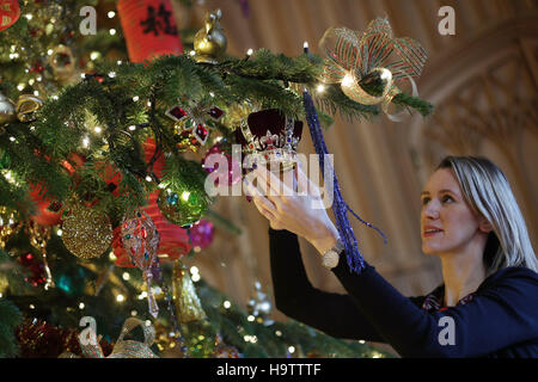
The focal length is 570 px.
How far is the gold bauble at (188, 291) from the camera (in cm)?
119.5
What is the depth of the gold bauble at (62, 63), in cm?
133.9
